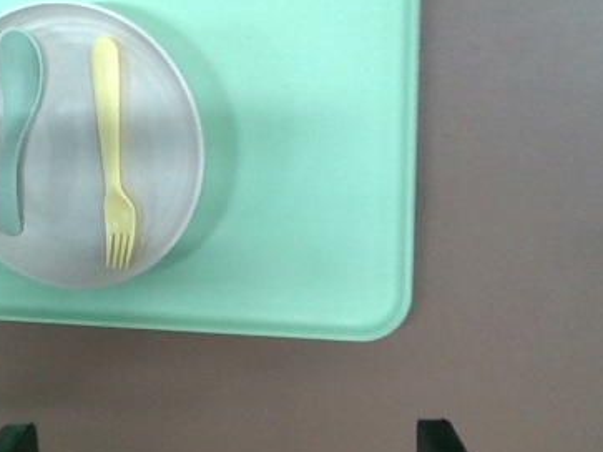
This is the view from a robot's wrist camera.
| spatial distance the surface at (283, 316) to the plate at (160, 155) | 14 cm. |
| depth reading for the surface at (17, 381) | 51 cm. |
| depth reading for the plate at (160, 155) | 44 cm. |
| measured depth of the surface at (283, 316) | 46 cm. |
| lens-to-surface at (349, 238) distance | 44 cm. |
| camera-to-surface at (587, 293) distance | 43 cm. |
